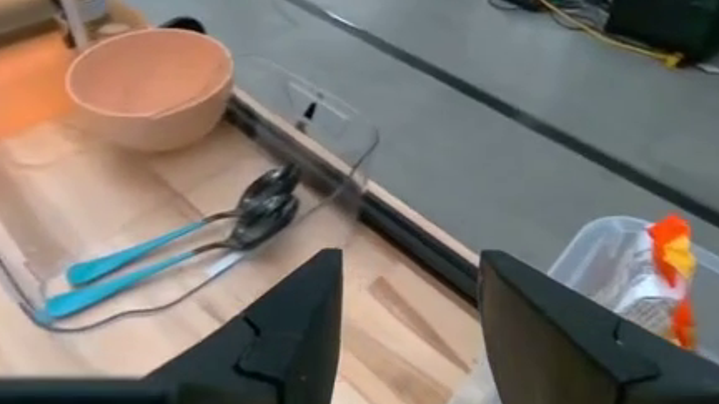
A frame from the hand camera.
The point at (x=373, y=82) has a depth from the camera of 85.5 in.
From the point at (x=318, y=316) to the point at (x=212, y=45) it is 19.8 in.
Of the point at (x=525, y=65) and the point at (x=318, y=316), the shallower in depth is the point at (x=318, y=316).
As far as I can tell, the point at (x=215, y=143) is 21.5 in from the camera.
